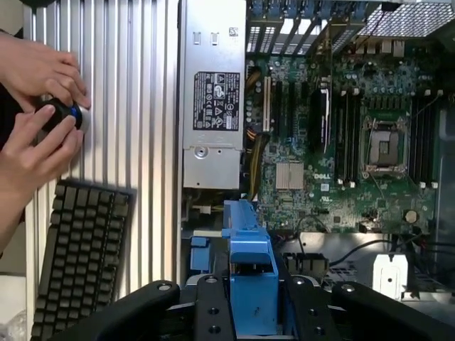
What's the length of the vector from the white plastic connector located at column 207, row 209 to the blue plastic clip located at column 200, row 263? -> I get 7.7 cm.
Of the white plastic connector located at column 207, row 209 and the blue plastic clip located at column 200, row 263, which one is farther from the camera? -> I think the white plastic connector.
